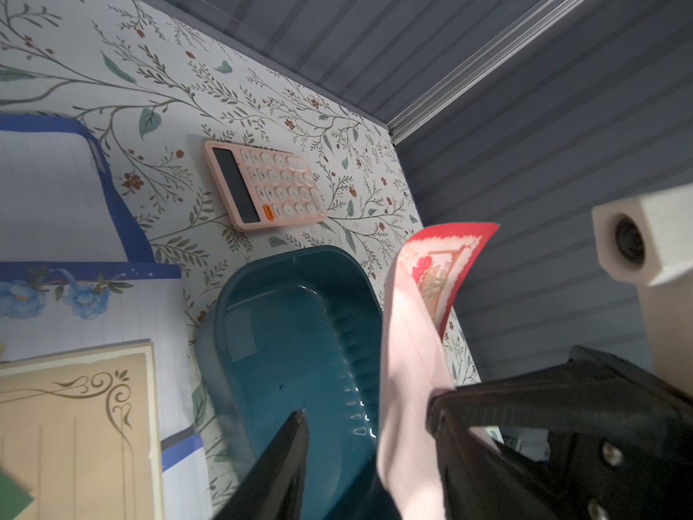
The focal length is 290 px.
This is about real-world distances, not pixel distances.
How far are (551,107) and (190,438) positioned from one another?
701 millimetres

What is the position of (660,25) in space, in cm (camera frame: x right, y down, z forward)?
(50.3, -35.1, 42.4)

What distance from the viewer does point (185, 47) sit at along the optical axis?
1.052 ft

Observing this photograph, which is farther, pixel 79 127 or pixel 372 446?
pixel 372 446

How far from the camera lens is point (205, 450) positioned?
21.0 cm

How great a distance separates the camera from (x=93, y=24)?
0.852 feet

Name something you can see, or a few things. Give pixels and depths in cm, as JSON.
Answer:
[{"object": "pink calculator", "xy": [265, 184], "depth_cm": 31.6}]

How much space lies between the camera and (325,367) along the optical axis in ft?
0.99

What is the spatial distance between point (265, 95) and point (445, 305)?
362 mm

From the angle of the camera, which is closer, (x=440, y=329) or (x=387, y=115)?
(x=440, y=329)

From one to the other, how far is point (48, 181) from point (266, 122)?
0.734 feet

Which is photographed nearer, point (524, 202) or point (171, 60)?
point (171, 60)

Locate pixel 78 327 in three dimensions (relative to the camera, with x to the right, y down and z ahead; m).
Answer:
(-0.155, 0.037, 0.184)

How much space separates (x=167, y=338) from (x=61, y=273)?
68mm

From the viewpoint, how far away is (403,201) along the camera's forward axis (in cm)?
58.4

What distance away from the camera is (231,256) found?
27.6 cm

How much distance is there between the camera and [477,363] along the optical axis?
0.65 m

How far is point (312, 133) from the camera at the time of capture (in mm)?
436
